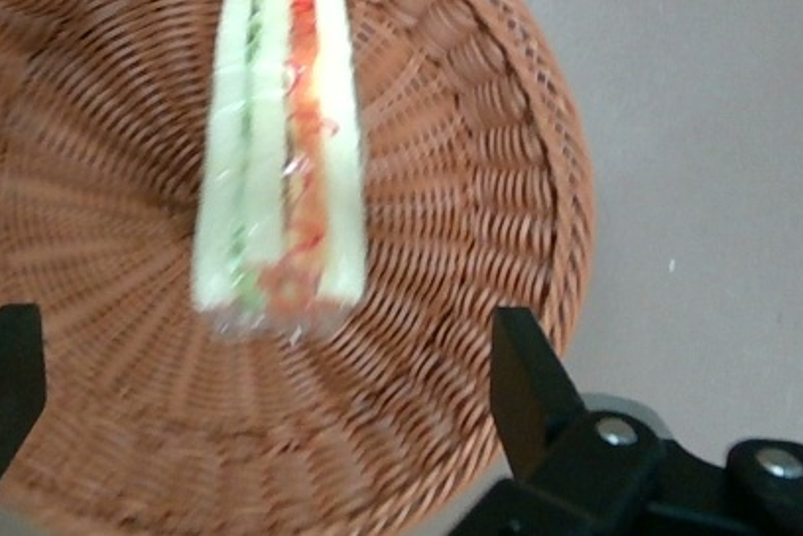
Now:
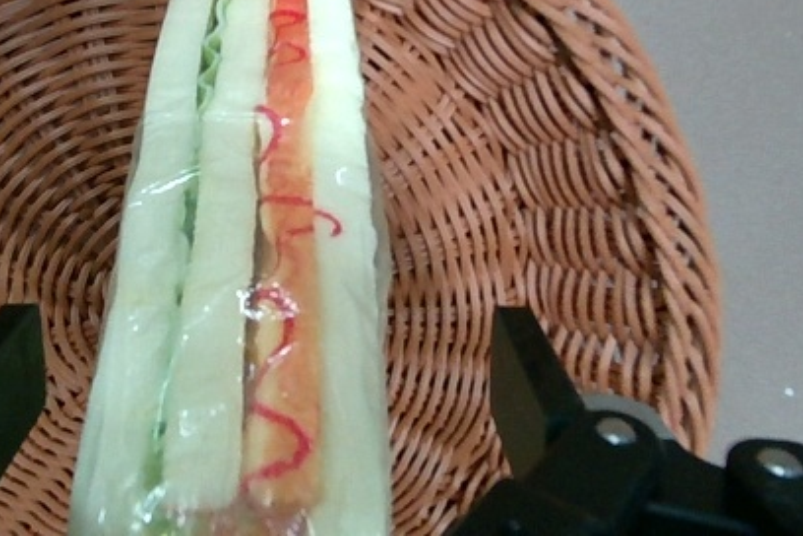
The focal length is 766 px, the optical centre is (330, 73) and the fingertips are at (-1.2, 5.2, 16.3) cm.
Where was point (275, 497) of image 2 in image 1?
[303, 262]
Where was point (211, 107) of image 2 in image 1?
[256, 63]
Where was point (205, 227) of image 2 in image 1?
[257, 129]
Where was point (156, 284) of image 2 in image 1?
[231, 161]
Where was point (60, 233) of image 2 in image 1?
[153, 158]
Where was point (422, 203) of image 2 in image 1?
[399, 130]
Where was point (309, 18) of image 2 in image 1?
[316, 6]
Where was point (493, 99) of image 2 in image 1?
[444, 58]
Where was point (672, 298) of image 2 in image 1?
[559, 183]
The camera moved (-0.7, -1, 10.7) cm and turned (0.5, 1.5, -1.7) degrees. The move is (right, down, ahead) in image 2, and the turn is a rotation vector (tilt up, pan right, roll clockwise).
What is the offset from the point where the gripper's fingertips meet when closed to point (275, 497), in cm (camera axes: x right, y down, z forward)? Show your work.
In image 1: (303, 262)
Lens distortion: small
Corrected for the turn = (303, 262) rotated by (-0.5, -1.5, 1.7) degrees = (277, 268)
Disparity in y = 268 - 497 = -229 px
Pixels from centre = 268 - 73 = 195 px
Depth = (focal length * move down - pixels from centre * move ahead) / disparity = (766 * (-1) - 195 * 10.7) / (-229) = (-766 - 2086.5) / (-229) = -2852.5 / (-229) = 12.5 cm
Right of the camera = (x - centre x) * depth / focal length = (275 - 330) * 12.5 / 766 = -0.9 cm
Down from the camera = (y - centre y) * depth / focal length = (497 - 73) * 12.5 / 766 = 6.9 cm
From the fingertips = (right, down, depth) - fingertips = (-0.9, 6.9, 12.5) - (-1.2, 5.2, 16.3) = (0.3, 1.7, -3.8) cm
Between the fingers? maybe
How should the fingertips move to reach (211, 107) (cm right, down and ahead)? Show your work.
In image 1: (256, 63)
Lens distortion: small
Corrected for the turn = (256, 63) rotated by (-0.5, -1.5, 1.7) degrees = (236, 67)
Disparity in y = 67 - 107 = -40 px
Pixels from centre = 67 - 73 = -6 px
Depth = (focal length * move down - pixels from centre * move ahead) / disparity = (766 * (-1) - (-6) * 10.7) / (-40) = (-766 - (-64.2)) / (-40) = -701.8 / (-40) = 17.5 cm
Right of the camera = (x - centre x) * depth / focal length = (211 - 330) * 17.5 / 766 = -2.7 cm
Down from the camera = (y - centre y) * depth / focal length = (107 - 73) * 17.5 / 766 = 0.8 cm
From the fingertips = (right, down, depth) - fingertips = (-2.7, 0.8, 17.5) - (-1.2, 5.2, 16.3) = (-1.5, -4.4, 1.2) cm
Between the fingers? no
